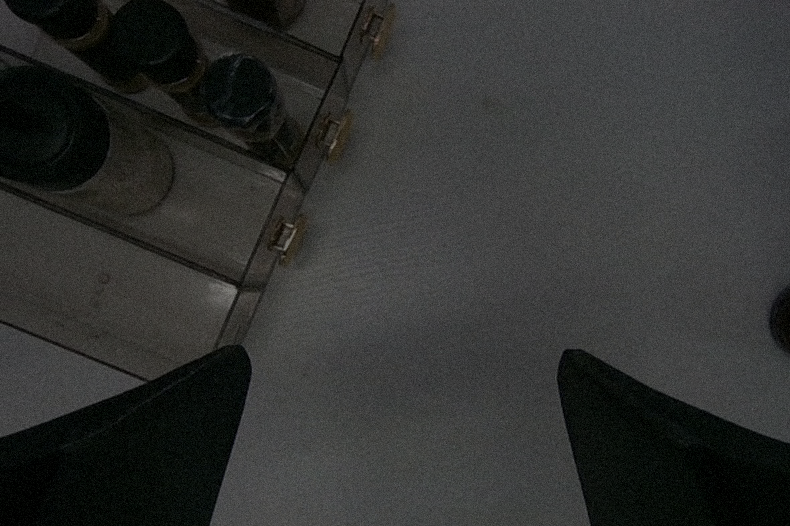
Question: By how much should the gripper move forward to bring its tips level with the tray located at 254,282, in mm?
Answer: 148 millimeters

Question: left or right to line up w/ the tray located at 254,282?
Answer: left

